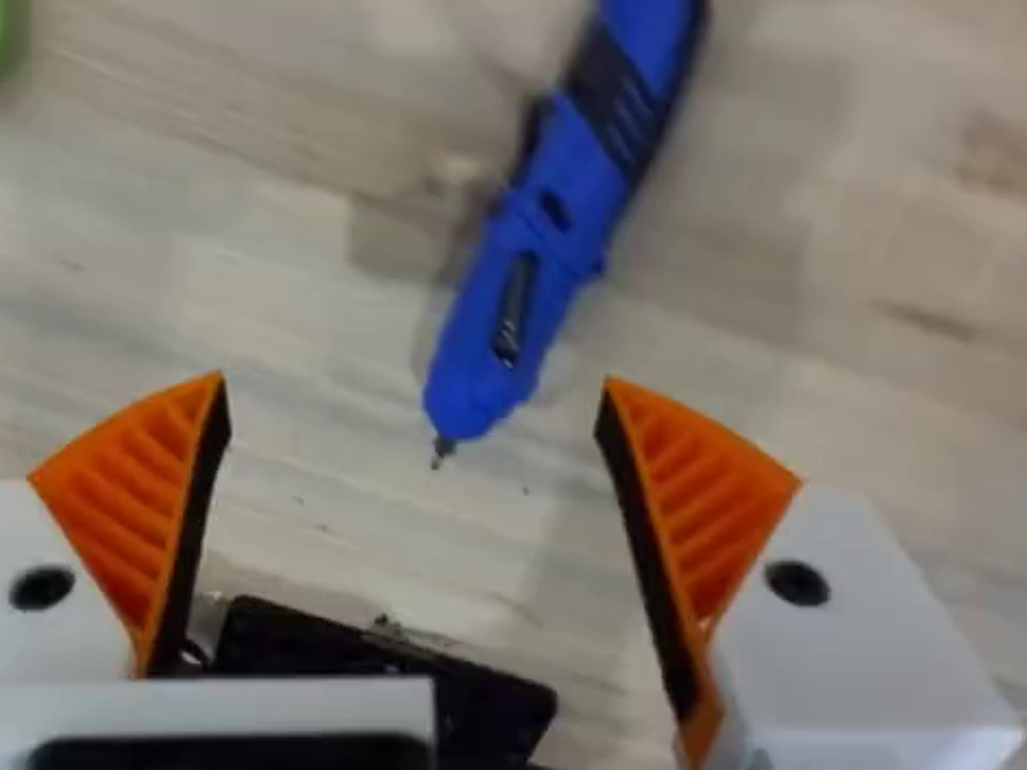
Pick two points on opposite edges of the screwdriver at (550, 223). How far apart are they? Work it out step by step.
True span: about 4.8 cm
Endpoints: (498, 199), (608, 251)
Span in pixels = sqrt((608 - 498)^2 + (251 - 199)^2) = 122 px
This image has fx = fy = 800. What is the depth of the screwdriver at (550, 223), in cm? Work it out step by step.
Depth = focal length * true span / span in pixels = 800 * 4.8 / 122 = 31.5 cm
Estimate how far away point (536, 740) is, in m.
0.473
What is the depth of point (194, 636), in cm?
48.0
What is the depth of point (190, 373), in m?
0.399
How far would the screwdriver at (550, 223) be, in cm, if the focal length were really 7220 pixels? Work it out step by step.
Depth = focal length * true span / span in pixels = 7220 * 4.8 / 122 = 284.1 cm
